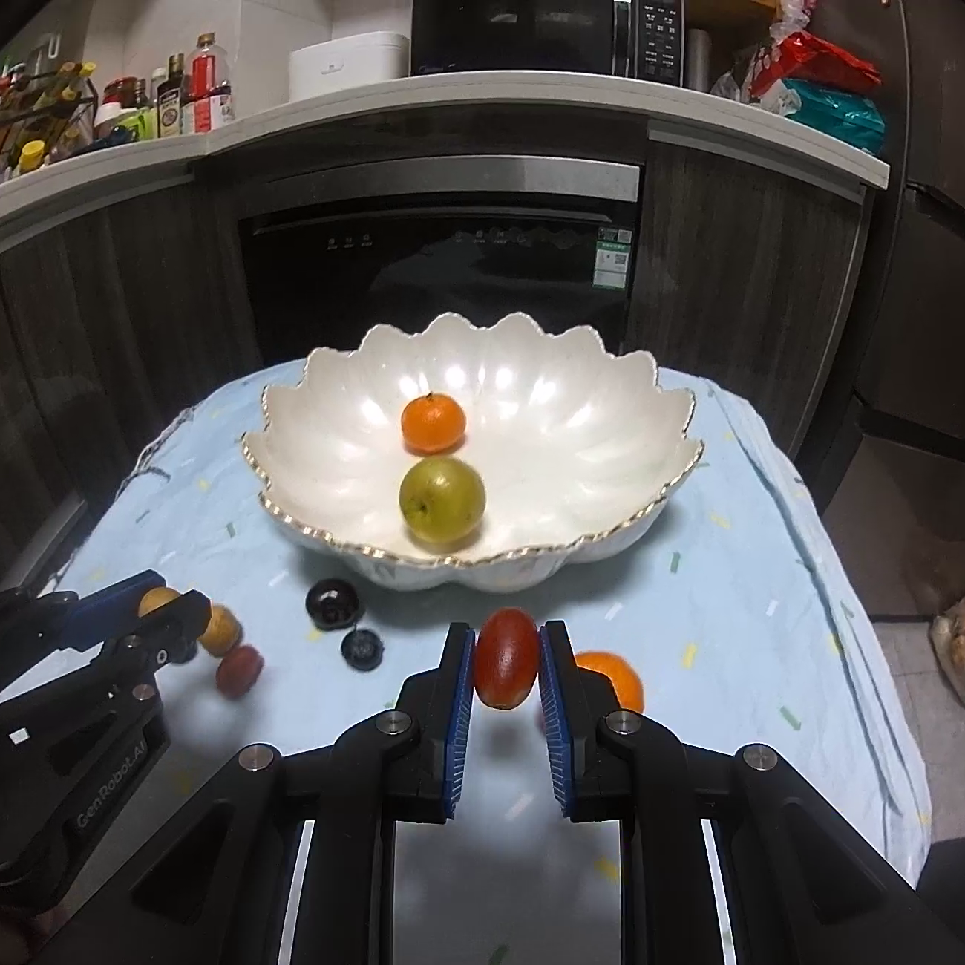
1. width check, the green apple vs 10 cm: is it wider
Return JSON.
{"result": false}
2. Straight-line distance, the oval red fruit @ (505, 651) to the white scalloped bowl @ (579, 450) (cm)? Round it. Return JSON.
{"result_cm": 24}
3. Which one is farther, camera-wise: the white scalloped bowl or the oval red fruit @ (505, 651)? Return JSON.
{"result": "white scalloped bowl"}
